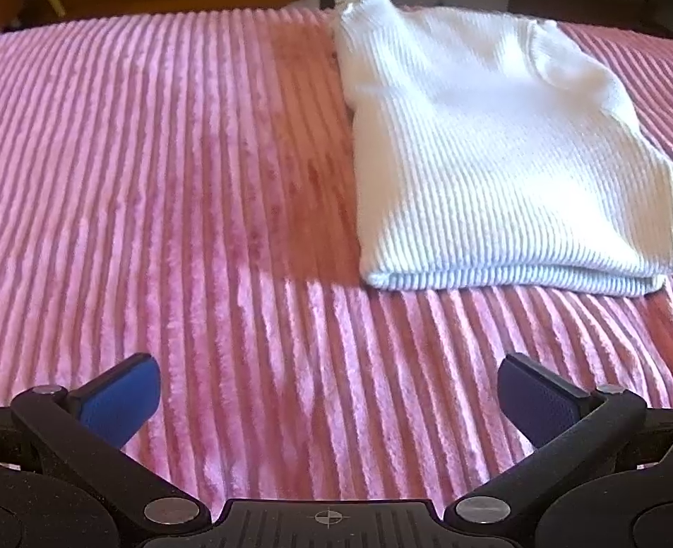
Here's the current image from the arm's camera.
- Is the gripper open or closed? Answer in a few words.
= It is open
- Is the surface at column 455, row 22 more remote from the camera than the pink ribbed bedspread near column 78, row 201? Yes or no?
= yes
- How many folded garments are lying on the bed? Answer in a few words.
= Just one
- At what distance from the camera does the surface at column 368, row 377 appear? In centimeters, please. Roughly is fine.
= 25
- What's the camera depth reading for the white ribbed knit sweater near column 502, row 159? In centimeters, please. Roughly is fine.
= 28
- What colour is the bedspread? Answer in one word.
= Pink
